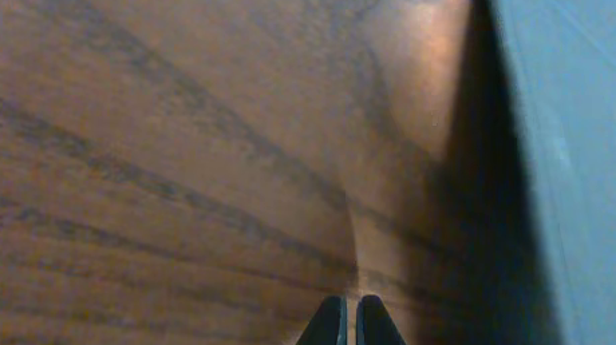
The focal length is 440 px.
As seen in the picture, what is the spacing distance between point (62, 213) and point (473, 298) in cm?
11.5

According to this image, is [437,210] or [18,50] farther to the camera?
[437,210]

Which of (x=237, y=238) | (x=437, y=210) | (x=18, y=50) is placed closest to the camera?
(x=18, y=50)

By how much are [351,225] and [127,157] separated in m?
0.052

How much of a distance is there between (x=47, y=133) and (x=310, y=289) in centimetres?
6.1

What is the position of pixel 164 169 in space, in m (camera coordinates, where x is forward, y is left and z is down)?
(0.084, 0.026, -0.001)

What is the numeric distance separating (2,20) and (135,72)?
0.77 inches

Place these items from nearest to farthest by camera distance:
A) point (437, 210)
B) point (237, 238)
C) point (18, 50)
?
point (18, 50), point (237, 238), point (437, 210)

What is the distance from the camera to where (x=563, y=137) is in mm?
99

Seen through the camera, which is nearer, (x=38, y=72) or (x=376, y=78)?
(x=38, y=72)

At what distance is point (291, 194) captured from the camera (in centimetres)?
9.7

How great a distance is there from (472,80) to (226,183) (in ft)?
0.254

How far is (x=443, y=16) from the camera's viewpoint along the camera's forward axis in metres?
0.114

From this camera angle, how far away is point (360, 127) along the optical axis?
0.105 meters

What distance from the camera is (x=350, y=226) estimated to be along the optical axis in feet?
0.349

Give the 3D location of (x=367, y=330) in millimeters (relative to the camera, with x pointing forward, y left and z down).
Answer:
(74, -10, 27)

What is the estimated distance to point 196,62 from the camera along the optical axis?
0.084m

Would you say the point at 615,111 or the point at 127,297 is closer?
the point at 127,297

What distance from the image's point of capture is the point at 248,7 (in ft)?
0.288

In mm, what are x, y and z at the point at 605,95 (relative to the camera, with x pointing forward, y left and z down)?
(130, -96, -25)

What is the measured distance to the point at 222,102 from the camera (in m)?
0.087

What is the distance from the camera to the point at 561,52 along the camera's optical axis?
0.118 meters
